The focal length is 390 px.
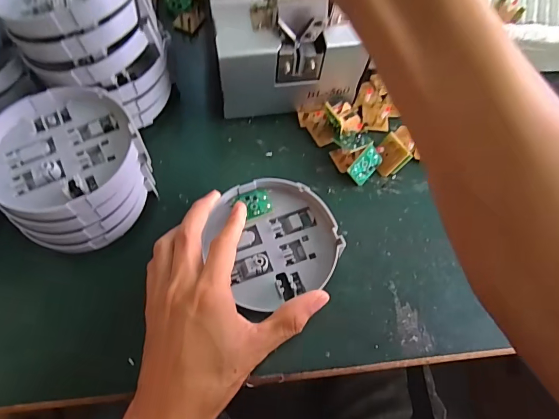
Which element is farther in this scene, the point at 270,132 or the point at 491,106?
the point at 270,132

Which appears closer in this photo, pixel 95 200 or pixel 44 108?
pixel 95 200

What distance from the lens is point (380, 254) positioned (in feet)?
1.06

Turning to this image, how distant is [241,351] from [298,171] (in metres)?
0.17

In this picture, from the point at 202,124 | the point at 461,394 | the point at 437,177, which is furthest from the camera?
the point at 461,394

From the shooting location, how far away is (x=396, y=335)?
0.29 m

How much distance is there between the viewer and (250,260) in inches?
11.47

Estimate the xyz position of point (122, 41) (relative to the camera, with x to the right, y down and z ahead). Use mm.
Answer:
(-117, -123, 292)

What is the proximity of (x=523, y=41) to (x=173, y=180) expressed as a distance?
313mm

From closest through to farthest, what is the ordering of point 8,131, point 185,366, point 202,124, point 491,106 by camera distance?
point 491,106 < point 185,366 < point 8,131 < point 202,124

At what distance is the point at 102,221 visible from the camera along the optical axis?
0.27 meters

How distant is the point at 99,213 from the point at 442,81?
0.22m

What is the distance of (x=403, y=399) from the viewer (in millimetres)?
486

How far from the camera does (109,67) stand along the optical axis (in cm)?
29.3

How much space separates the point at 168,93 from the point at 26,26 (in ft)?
0.38

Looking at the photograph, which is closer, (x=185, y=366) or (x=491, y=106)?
(x=491, y=106)

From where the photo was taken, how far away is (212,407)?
22.9 centimetres

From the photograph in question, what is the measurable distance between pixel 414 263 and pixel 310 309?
0.11 m

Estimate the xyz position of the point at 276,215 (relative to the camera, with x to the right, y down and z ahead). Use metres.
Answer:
(-0.003, 0.006, 0.315)

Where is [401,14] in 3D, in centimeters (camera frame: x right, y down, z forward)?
(4.4, -7.0, 14.9)

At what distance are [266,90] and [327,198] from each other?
11.5 cm

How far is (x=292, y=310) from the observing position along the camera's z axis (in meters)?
0.26

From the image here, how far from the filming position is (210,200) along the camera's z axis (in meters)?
0.30
